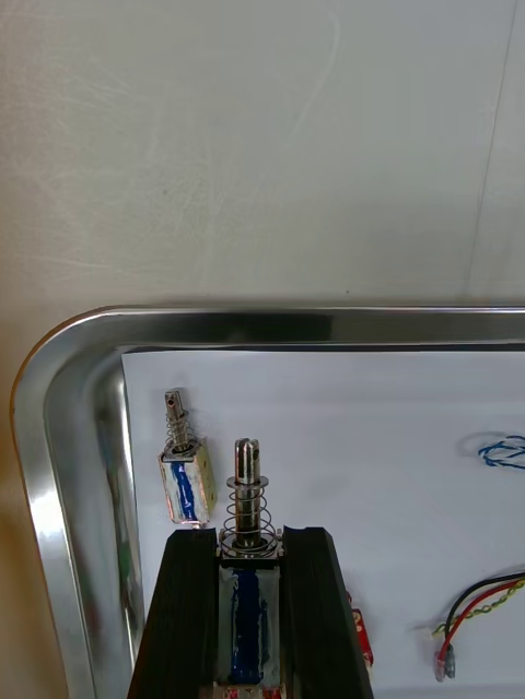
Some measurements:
1. Tell me by how much point x=378, y=689 is farther from the camera than point x=362, y=192. In cm, please. Roughly is fine. Say it as you would aloud.
eight centimetres
2. What's the z-distance of point x=85, y=81 from the camera (cm)? Roughly is fine. Say it as you would aloud.
thirteen centimetres
3. I need to know if point x=323, y=20 is closer than 6 centimetres to the camera.
nope
